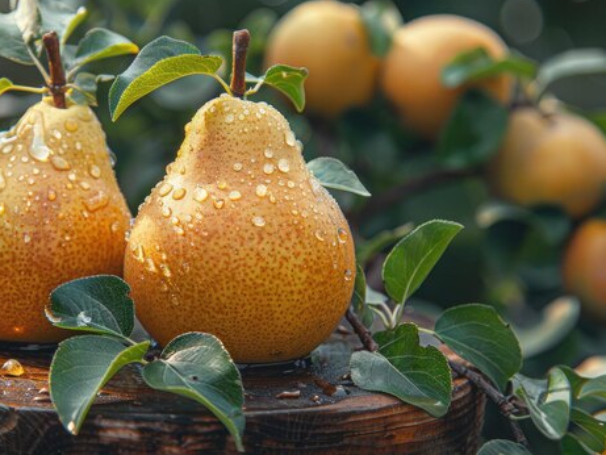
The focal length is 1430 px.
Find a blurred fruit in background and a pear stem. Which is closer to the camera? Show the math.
Blurred fruit in background: at (429, 65), depth ≈ 72.1 cm
Pear stem: at (55, 70), depth ≈ 49.5 cm
Compare the depths: 49.5 < 72.1
Closer: pear stem
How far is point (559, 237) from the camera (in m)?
0.703
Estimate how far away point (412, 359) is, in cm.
45.6
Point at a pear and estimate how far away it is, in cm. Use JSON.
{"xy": [242, 239], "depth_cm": 45.0}
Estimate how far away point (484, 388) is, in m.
0.468
